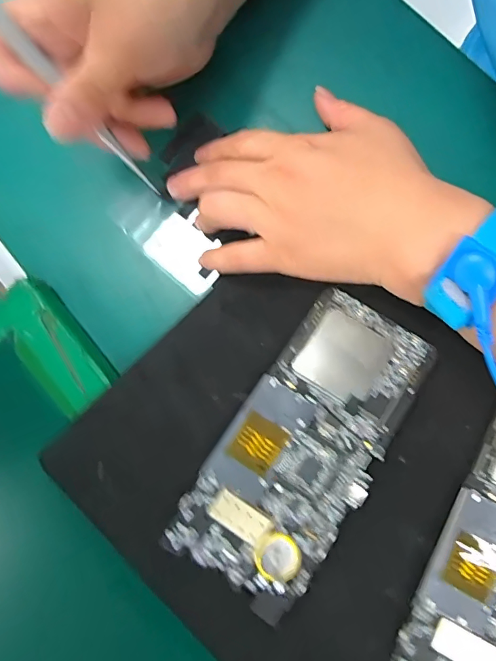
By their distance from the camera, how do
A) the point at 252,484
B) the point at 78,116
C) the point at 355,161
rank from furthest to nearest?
the point at 78,116, the point at 252,484, the point at 355,161

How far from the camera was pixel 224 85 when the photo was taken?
0.29 metres

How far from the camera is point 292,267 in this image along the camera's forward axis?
229mm

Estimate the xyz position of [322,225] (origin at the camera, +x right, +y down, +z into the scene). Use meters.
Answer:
(0.039, -0.053, 0.208)

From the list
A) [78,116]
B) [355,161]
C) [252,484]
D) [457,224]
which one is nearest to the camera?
[457,224]

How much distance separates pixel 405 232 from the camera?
183mm

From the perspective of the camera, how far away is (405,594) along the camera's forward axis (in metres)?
0.20

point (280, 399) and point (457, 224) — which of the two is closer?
point (457, 224)

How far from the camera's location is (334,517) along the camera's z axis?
0.697 feet

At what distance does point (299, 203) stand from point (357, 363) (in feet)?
0.29

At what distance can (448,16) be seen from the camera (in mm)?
1012

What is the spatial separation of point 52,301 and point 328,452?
0.19 m

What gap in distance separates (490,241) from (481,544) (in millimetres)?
146

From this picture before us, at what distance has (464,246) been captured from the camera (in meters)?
0.16

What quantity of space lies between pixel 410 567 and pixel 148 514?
0.434 ft

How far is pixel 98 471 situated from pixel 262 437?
84 mm

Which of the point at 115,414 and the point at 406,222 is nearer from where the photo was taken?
the point at 406,222

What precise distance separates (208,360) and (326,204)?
0.11 m

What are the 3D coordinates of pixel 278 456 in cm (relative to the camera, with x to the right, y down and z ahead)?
(1.9, 6.3, 22.4)

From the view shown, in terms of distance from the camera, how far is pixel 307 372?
23.1 cm

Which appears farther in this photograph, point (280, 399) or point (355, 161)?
point (280, 399)

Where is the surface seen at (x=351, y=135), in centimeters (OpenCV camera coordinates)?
(5.5, -10.3, 21.5)

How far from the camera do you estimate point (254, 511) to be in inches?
8.70
